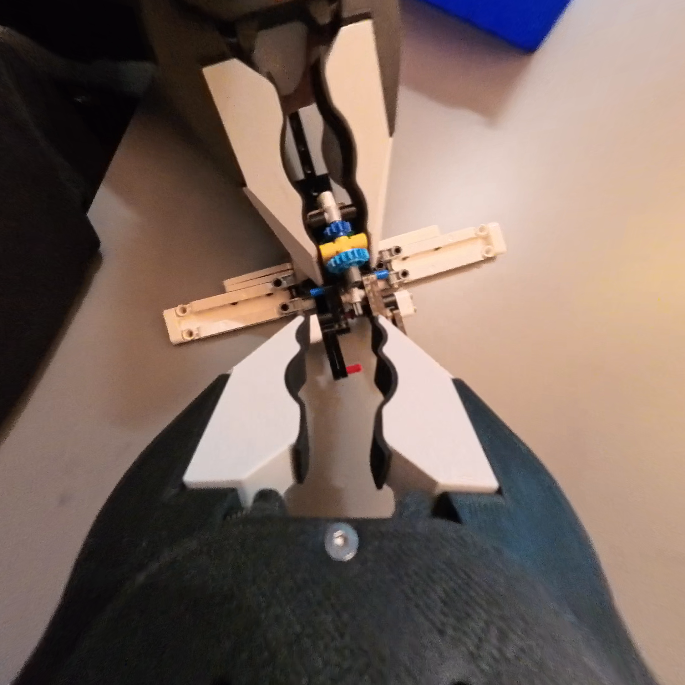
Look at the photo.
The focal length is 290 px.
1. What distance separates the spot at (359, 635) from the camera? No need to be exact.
about 0.04 metres
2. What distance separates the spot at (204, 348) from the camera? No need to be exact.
about 0.19 metres
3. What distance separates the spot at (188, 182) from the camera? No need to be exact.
about 0.21 metres
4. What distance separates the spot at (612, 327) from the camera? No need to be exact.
about 0.20 metres
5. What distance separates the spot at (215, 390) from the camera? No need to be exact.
about 0.09 metres
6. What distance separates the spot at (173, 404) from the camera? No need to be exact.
about 0.19 metres
